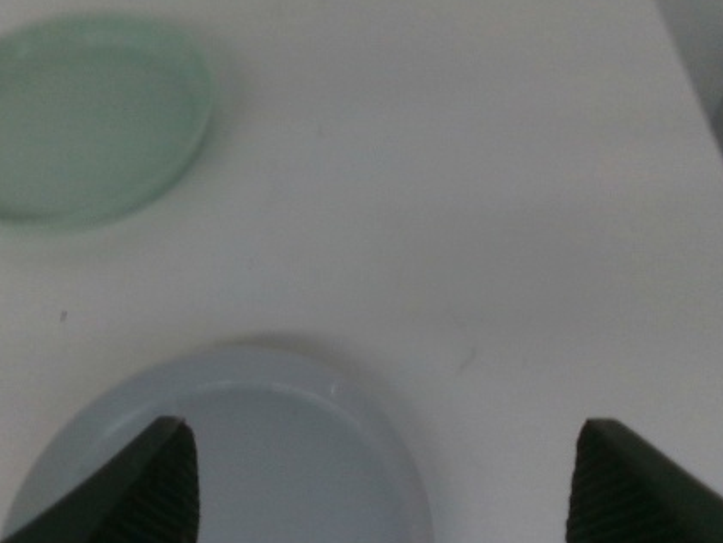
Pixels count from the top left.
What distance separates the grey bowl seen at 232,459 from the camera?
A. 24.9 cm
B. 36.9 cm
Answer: B. 36.9 cm
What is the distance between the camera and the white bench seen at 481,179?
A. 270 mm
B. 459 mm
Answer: B. 459 mm
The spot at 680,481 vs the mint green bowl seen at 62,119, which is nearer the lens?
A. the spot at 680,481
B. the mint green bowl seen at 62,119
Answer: A. the spot at 680,481
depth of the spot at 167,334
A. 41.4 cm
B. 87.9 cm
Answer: A. 41.4 cm
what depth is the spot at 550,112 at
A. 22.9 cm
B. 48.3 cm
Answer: B. 48.3 cm
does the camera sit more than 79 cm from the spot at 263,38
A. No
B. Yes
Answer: A. No
